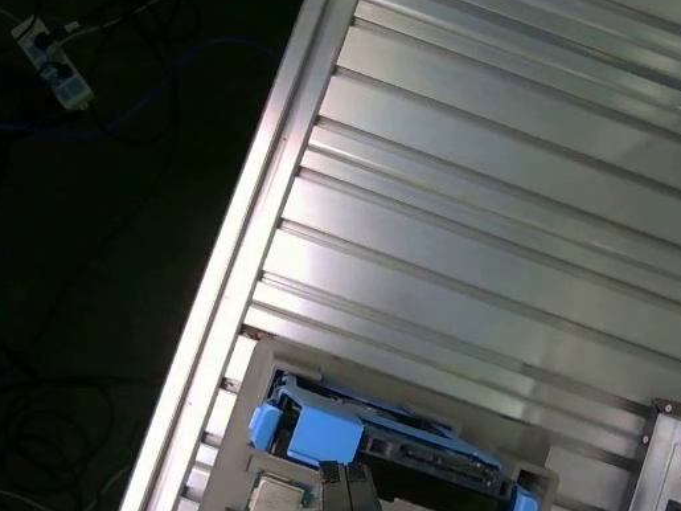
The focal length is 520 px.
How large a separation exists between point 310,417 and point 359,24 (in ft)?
0.998

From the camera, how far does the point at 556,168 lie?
15.46 inches

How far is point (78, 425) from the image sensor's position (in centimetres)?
111.4

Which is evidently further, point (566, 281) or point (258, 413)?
point (566, 281)

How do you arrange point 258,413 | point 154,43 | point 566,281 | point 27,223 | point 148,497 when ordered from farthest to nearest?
point 154,43
point 27,223
point 566,281
point 148,497
point 258,413

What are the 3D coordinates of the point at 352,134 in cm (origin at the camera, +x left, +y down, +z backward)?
(-0.8, -8.7, -38.3)

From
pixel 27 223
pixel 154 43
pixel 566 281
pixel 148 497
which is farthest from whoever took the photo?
pixel 154 43

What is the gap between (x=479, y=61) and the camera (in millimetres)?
397

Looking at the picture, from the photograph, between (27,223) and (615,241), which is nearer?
(615,241)

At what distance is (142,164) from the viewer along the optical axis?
1182 mm

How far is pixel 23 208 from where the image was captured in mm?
1142

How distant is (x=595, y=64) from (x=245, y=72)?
38.00 inches

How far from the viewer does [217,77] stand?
1.222m

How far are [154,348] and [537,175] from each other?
38.39 inches

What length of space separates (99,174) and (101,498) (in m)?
0.732

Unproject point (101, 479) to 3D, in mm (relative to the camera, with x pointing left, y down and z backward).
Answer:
(537, 502, -1109)

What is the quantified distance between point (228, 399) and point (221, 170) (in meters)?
0.917

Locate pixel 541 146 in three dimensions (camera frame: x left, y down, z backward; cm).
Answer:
(-14.6, -7.9, -39.4)

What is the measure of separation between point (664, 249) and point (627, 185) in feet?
0.176

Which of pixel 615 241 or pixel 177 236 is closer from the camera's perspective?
pixel 615 241

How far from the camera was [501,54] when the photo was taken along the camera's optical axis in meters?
0.399

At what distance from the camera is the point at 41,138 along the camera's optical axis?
116.3cm

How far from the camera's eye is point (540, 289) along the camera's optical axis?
1.252ft
